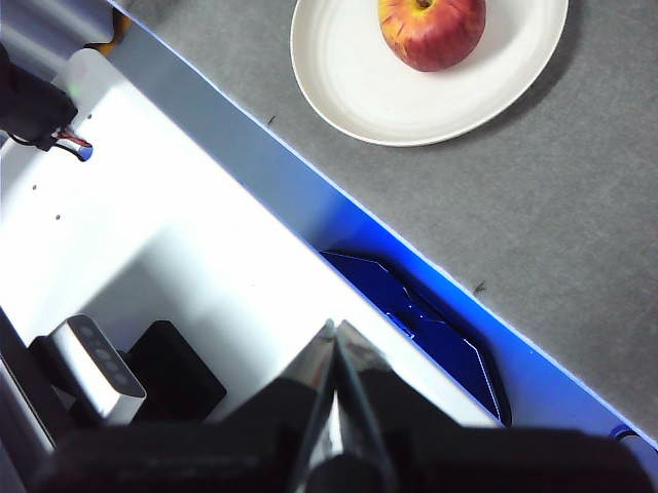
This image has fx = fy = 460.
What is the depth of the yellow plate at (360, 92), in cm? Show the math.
Actual size ≈ 18.1 cm
Opposite edges: (295, 72), (540, 72)
Apparent size = 540 − 295 = 245 px
Distance from the camera = focal length × actual size ÷ apparent size = 460 × 18.1 ÷ 245 = 34.0 cm
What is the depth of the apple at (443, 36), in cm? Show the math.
Actual size ≈ 6.7 cm
Opposite edges: (382, 36), (481, 36)
Apparent size = 481 − 382 = 99 px
Distance from the camera = focal length × actual size ÷ apparent size = 460 × 6.7 ÷ 99 = 31.1 cm
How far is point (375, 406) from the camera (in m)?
0.085
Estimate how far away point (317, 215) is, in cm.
120.9
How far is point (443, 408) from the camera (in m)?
0.308
